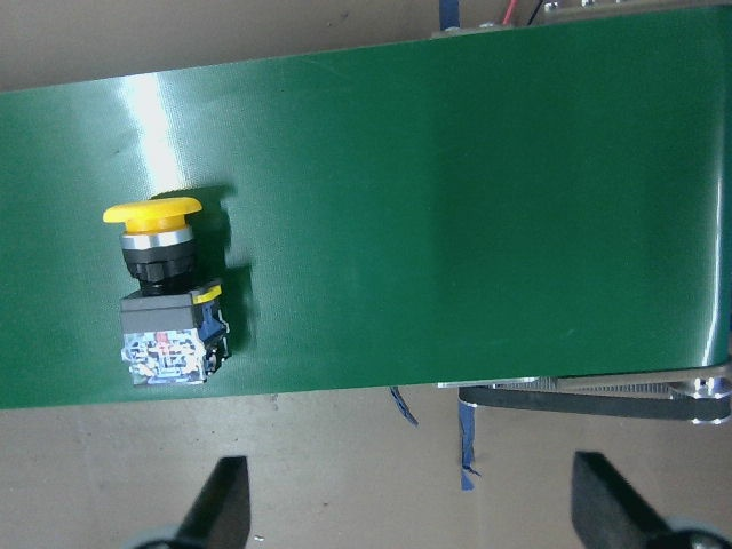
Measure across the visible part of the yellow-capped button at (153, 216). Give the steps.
True size ≈ 1.3 cm
Endpoints: (151, 200), (155, 232)
Size in the image = √((155 - 151)² + (232 - 200)²) = 32 px
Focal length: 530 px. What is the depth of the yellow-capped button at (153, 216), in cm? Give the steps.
Depth = focal length × true size / size in the image = 530 × 1.3 / 32 = 21.5 cm
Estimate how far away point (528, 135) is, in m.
0.224
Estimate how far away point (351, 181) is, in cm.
23.4
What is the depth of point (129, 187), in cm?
24.3
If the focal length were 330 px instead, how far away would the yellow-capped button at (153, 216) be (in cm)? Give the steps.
Depth = focal length × true size / size in the image = 330 × 1.3 / 32 = 13.4 cm
